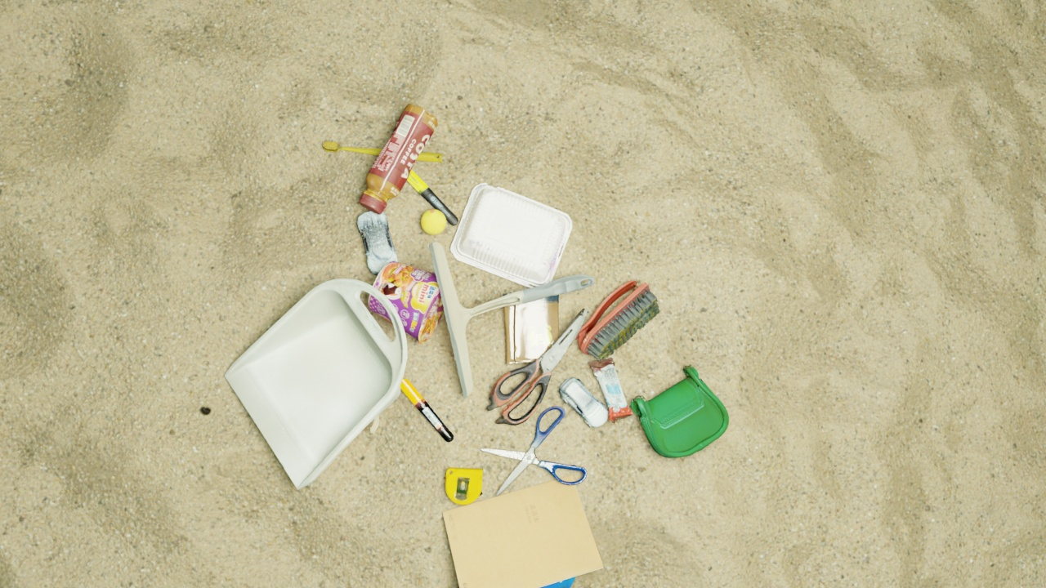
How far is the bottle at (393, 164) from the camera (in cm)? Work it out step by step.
Opposite edges: (425, 111), (368, 209)
Real span across the line of sight ~ 17.7 cm
Span in the image = sqrt((425 - 368)**2 + (209 - 111)**2) = 113 px
Focal length ~ 750 px
Depth = focal length * real span / span in the image = 750 * 17.7 / 113 = 117.5 cm
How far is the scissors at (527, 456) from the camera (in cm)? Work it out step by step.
Opposite edges: (480, 449), (562, 420)
Real span across the line of sight ~ 13.5 cm
Span in the image = sqrt((562 - 480)**2 + (449 - 420)**2) = 87 px
Depth = focal length * real span / span in the image = 750 * 13.5 / 87 = 116.4 cm
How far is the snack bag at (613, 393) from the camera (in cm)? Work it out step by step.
Opposite edges: (600, 359), (622, 418)
Real span across the line of sight ~ 9.9 cm
Span in the image = sqrt((622 - 600)**2 + (418 - 359)**2) = 63 px
Depth = focal length * real span / span in the image = 750 * 9.9 / 63 = 117.9 cm
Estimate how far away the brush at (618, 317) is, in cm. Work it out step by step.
Opposite edges: (580, 350), (649, 288)
Real span across the line of sight ~ 14.8 cm
Span in the image = sqrt((649 - 580)**2 + (350 - 288)**2) = 93 px
Depth = focal length * real span / span in the image = 750 * 14.8 / 93 = 119.4 cm
